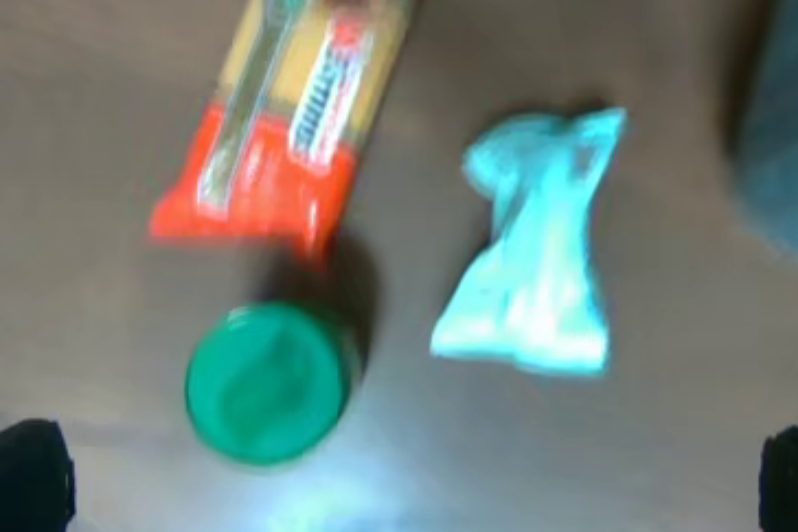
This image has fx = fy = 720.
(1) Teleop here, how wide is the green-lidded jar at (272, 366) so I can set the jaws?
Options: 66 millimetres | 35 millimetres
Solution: 66 millimetres
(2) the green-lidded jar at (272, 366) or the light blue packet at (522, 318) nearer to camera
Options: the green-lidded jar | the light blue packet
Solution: the green-lidded jar
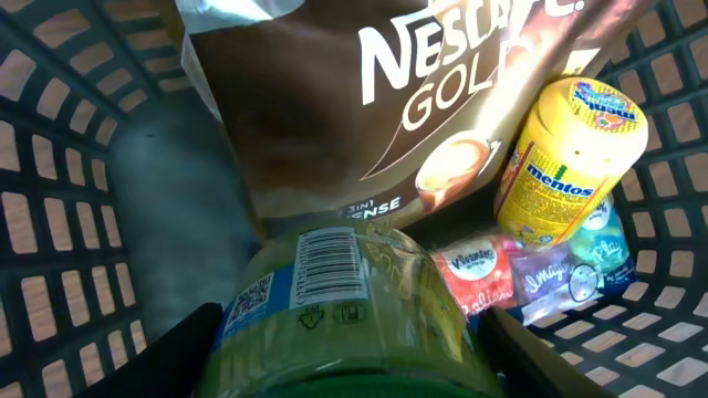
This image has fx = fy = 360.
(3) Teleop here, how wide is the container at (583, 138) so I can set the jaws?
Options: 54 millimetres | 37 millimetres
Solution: 54 millimetres
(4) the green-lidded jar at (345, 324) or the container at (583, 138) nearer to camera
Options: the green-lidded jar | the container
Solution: the green-lidded jar
